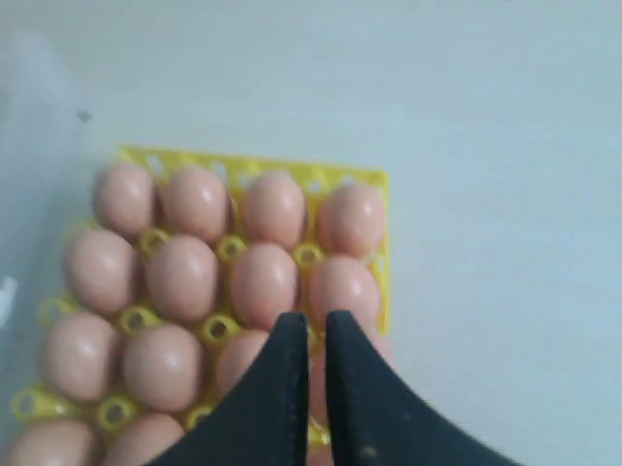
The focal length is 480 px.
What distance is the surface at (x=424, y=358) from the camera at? 31.3 cm
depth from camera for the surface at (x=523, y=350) 31.7 cm
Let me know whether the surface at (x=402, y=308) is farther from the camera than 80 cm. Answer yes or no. no
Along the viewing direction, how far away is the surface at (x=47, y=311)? 27.9 cm
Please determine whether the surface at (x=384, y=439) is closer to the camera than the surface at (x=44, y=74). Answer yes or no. yes
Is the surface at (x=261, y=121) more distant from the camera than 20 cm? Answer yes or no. yes
